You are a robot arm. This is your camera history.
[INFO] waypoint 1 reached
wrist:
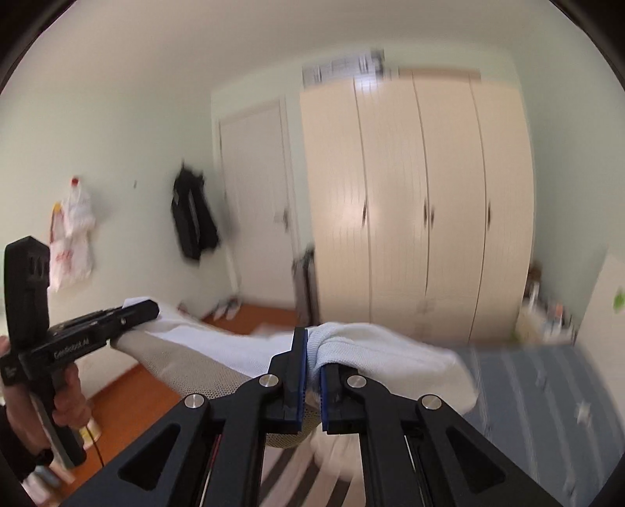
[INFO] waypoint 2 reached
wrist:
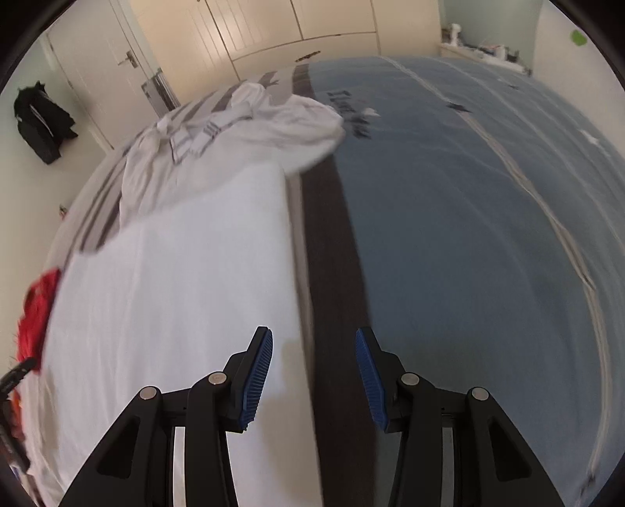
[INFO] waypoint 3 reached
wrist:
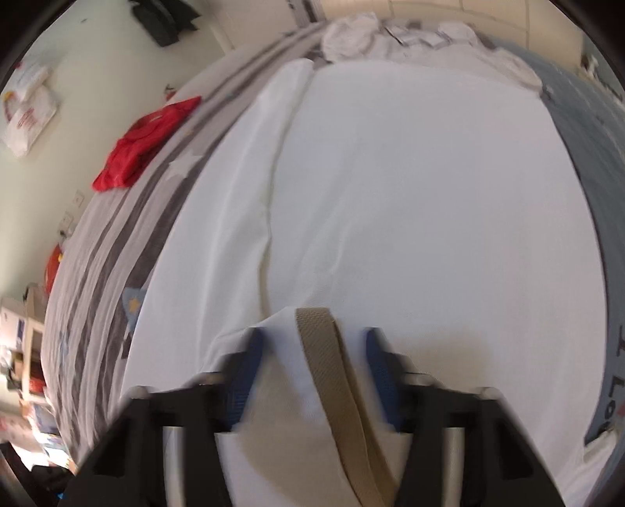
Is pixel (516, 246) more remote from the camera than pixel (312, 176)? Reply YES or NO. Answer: NO
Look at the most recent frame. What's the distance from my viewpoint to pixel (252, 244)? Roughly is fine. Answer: 0.2 meters
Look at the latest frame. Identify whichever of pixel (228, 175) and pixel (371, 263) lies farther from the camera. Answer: Pixel (228, 175)
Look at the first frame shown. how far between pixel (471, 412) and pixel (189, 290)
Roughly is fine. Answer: 2.5 meters
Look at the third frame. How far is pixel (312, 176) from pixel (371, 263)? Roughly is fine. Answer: 0.1 meters
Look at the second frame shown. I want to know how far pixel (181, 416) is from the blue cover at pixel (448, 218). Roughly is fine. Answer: 0.2 meters
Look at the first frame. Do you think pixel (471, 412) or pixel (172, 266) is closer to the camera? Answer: Pixel (471, 412)
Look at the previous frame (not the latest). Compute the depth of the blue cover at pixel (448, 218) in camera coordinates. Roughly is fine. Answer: 0.2 meters
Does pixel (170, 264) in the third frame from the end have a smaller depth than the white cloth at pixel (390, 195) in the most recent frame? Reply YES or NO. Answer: NO
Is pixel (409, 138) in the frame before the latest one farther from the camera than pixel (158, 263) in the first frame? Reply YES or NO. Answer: NO
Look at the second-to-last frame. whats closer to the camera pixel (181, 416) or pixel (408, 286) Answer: Pixel (181, 416)
